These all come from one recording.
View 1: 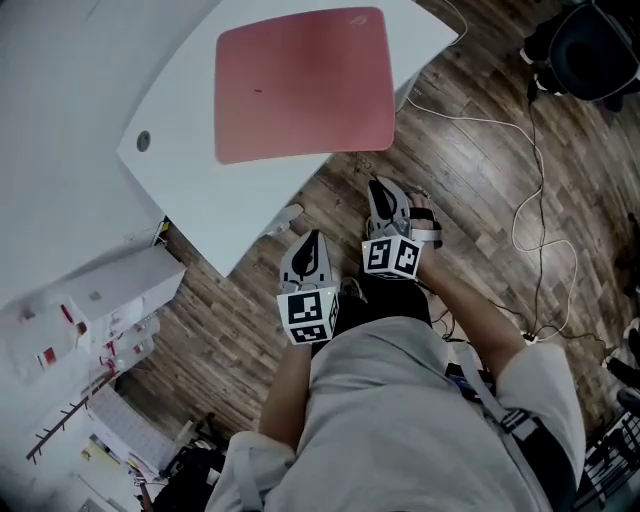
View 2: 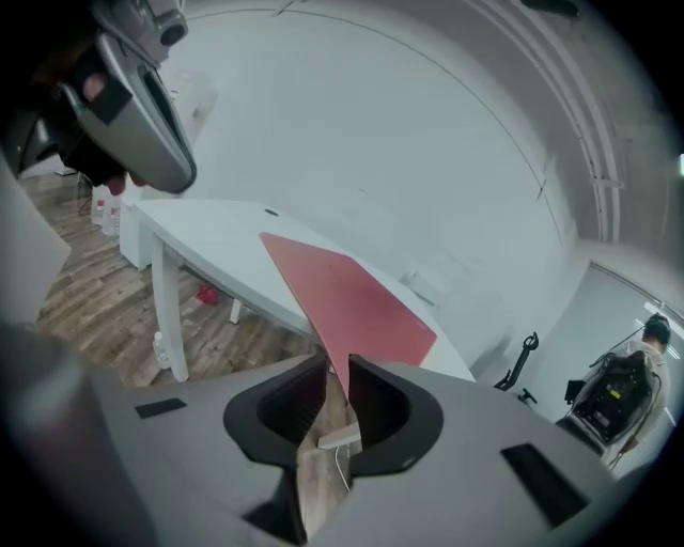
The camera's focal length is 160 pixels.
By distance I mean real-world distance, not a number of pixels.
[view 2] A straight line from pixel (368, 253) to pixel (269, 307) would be 77.6 centimeters long.
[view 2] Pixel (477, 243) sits 91.1 centimeters from the camera.
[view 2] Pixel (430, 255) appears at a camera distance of 94.3 centimeters.
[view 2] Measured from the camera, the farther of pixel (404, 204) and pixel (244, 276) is pixel (404, 204).
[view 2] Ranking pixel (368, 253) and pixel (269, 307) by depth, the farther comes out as pixel (368, 253).
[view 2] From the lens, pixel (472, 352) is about 132.1 centimeters away.
